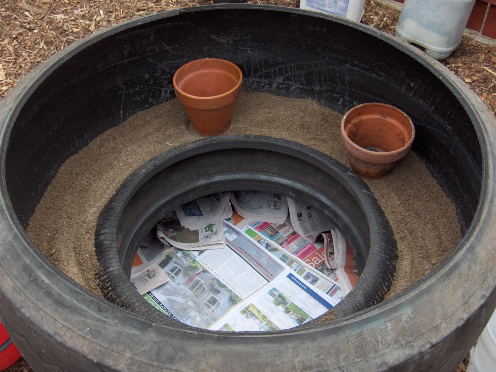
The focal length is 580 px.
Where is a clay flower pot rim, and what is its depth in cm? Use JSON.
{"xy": [375, 152], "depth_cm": 110.6}
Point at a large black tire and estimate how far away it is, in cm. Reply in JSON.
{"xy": [243, 175], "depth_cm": 131.9}
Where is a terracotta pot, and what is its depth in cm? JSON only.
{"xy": [209, 93], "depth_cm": 130.4}
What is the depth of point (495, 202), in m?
0.869
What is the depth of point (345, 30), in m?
1.209
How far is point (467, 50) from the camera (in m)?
1.415
